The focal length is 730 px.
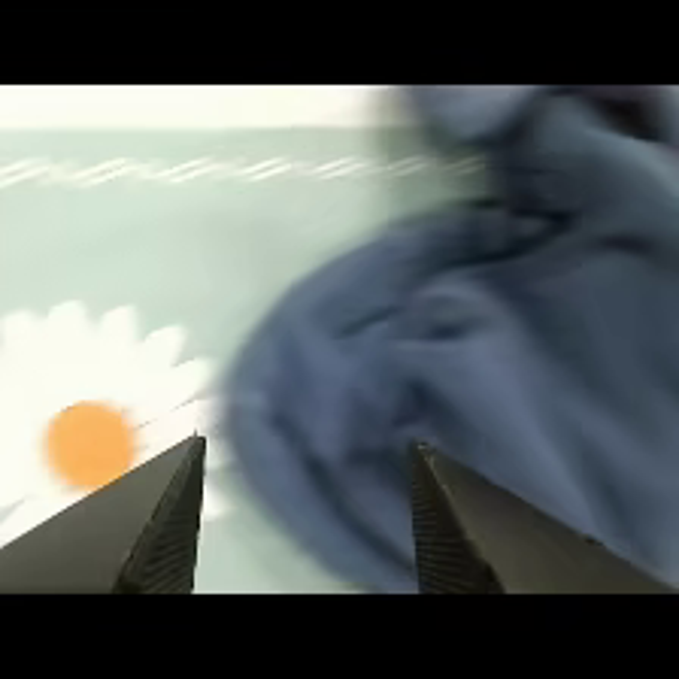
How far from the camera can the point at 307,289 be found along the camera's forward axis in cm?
33.3

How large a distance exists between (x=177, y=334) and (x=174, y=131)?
8.7 cm

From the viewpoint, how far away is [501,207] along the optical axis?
369mm

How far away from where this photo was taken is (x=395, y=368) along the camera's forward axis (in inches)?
13.37

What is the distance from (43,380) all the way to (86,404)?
0.063 feet

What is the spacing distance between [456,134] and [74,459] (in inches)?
9.29

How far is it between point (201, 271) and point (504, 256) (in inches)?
6.01

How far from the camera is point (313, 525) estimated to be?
1.073ft

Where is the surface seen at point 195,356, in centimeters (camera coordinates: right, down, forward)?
(-5.2, 0.2, 31.5)

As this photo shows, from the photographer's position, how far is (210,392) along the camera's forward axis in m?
0.32

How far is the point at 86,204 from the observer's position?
29.9 centimetres

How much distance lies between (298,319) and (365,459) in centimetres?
7.1

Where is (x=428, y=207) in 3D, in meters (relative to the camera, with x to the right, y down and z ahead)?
(0.055, -0.070, 0.357)

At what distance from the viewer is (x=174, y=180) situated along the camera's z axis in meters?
0.31

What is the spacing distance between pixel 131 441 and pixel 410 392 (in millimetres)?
127

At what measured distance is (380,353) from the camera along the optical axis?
340mm

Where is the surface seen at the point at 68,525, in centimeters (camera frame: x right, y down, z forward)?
(-2.8, 2.0, 8.1)

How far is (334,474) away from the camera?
0.33 m
